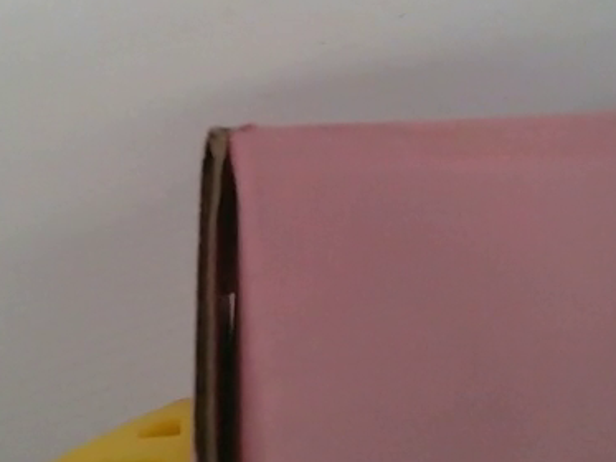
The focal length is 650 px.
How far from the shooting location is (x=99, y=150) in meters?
0.162

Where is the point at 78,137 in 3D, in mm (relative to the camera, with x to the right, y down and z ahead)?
(-60, -24, 163)

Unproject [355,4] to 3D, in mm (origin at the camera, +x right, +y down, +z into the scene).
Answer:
(14, -65, 184)

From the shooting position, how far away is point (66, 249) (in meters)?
0.151

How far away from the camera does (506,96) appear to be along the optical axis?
175 millimetres

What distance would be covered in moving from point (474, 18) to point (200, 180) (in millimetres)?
91

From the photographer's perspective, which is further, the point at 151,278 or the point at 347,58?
the point at 347,58

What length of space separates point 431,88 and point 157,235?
0.082 metres

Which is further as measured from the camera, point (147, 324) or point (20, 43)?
point (20, 43)

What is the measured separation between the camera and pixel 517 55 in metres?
0.180

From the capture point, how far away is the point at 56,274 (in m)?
0.149

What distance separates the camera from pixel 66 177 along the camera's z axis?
0.158 metres

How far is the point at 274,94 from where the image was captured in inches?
6.74

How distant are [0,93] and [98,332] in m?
0.074

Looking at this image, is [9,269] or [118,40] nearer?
[9,269]

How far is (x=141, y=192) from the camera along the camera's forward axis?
158mm

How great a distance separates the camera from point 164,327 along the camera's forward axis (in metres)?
0.146

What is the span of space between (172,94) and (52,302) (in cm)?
6.3

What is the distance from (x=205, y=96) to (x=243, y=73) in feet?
0.041

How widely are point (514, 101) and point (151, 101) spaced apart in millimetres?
96

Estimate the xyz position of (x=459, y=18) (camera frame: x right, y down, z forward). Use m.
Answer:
(0.042, -0.060, 0.184)
